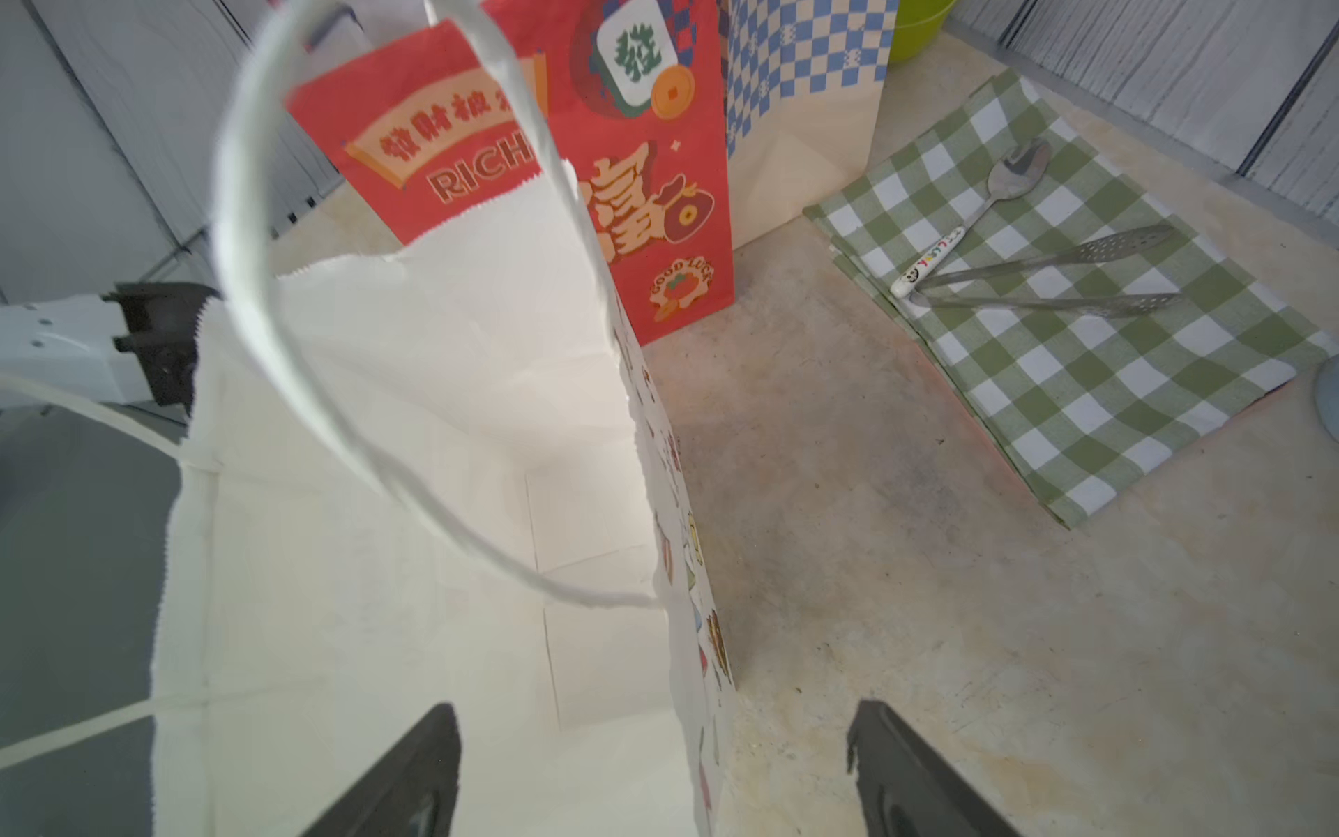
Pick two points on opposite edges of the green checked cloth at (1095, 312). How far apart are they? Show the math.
True span ≈ 31.2 cm
Endpoints: (935, 126), (1201, 436)
Apparent span = √((1201 - 935)² + (436 - 126)²) = 408 px
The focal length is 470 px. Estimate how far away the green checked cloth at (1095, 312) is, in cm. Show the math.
Distance = focal length · true span / apparent span = 470 · 31.2 / 408 = 35.9 cm
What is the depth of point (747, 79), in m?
0.314
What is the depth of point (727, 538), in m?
0.382
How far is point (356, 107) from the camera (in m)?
0.224
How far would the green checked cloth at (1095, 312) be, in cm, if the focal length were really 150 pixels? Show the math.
Distance = focal length · true span / apparent span = 150 · 31.2 / 408 = 11.5 cm
